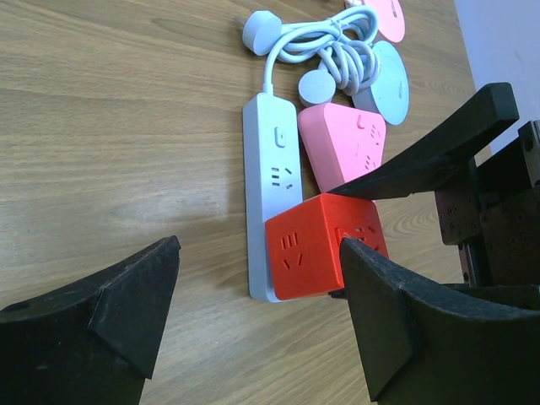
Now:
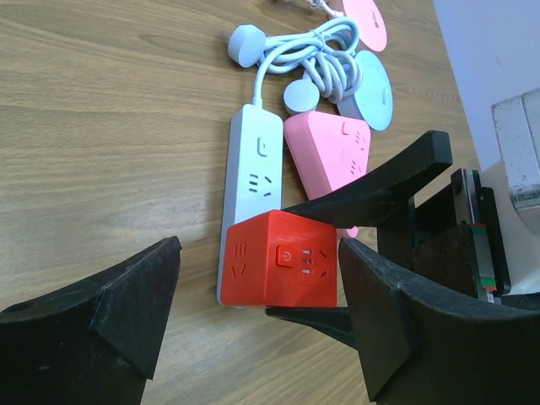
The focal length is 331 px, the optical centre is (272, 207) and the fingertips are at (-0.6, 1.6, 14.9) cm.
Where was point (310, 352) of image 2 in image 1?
[318, 350]
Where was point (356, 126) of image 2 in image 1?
[372, 120]
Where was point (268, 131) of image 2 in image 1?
[286, 121]
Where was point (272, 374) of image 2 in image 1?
[280, 372]
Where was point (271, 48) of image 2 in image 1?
[284, 35]
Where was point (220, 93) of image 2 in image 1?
[234, 82]
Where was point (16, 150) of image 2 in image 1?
[23, 137]
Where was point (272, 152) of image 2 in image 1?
[290, 143]
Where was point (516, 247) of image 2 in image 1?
out of view
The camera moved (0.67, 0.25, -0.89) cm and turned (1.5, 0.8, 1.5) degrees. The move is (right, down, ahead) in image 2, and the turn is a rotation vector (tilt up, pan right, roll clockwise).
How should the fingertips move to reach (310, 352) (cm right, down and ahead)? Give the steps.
In image 1: (318, 350)
Lens distortion: small
Without the rotation = (318, 350) rotated by (-1.5, -0.8, -1.5) degrees = (318, 359)
Shift in x = 318 - 310 = 8 px, too small to triangulate
Depth ≈ 31.1 cm
Right of the camera = (x - centre x) · depth / focal length = (310 - 272) · 31.1 / 331 = 3.6 cm
Down from the camera = (y - centre y) · depth / focal length = (352 - 207) · 31.1 / 331 = 13.6 cm
From the fingertips = (right, down, depth) - fingertips = (3.6, 13.6, 31.1) - (-0.6, 1.6, 14.9) = (4.2, 12.0, 16.2) cm
Between the fingers? no
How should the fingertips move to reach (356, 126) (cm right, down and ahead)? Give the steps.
In image 1: (372, 120)
Lens distortion: small
Without the rotation = (372, 120) rotated by (-1.5, -0.8, -1.5) degrees = (364, 127)
Shift in x = 364 - 356 = 8 px, too small to triangulate
Depth ≈ 37.1 cm
Right of the camera = (x - centre x) · depth / focal length = (356 - 272) · 37.1 / 331 = 9.4 cm
Down from the camera = (y - centre y) · depth / focal length = (126 - 207) · 37.1 / 331 = -9.1 cm
From the fingertips = (right, down, depth) - fingertips = (9.4, -9.1, 37.1) - (-0.6, 1.6, 14.9) = (10.0, -10.7, 22.2) cm
Between the fingers? no
